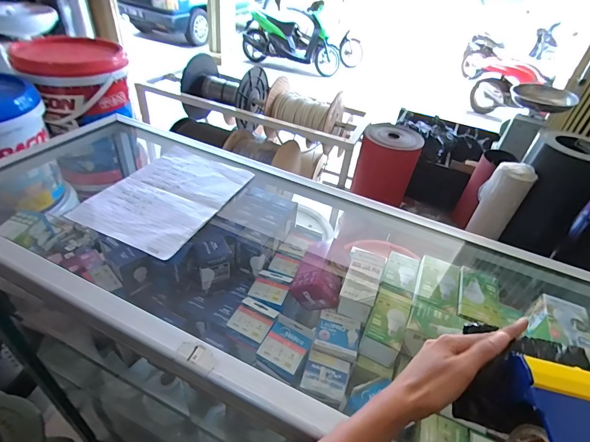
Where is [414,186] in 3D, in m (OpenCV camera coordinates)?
(0.639, -0.184, 1.801)

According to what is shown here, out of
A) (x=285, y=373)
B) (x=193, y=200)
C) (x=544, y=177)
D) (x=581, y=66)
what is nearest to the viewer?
(x=285, y=373)

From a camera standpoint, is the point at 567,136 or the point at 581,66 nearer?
the point at 567,136

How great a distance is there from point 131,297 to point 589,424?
0.59 metres

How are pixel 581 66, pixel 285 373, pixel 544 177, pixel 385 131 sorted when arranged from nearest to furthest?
pixel 285 373
pixel 544 177
pixel 385 131
pixel 581 66

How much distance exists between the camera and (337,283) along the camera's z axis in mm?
578

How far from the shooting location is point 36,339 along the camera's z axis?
40.52 inches

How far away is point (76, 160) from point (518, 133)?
1.82 m

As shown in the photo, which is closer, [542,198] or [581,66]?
[542,198]

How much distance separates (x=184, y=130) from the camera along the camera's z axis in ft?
4.90

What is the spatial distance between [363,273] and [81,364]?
0.89 meters

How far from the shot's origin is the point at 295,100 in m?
1.44

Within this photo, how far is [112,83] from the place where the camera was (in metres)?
1.05

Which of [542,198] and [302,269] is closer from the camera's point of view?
[302,269]

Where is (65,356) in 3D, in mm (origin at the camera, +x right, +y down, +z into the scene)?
(-627, 372, 919)

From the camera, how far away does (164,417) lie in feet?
2.39

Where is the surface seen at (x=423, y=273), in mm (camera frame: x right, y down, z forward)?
(217, 90, 569)

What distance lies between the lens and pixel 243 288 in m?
0.61

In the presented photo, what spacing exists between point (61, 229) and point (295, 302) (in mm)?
486

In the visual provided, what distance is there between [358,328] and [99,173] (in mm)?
1029

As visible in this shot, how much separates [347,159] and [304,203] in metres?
0.44

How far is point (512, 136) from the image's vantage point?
5.270 feet

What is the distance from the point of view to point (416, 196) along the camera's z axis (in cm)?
182.0
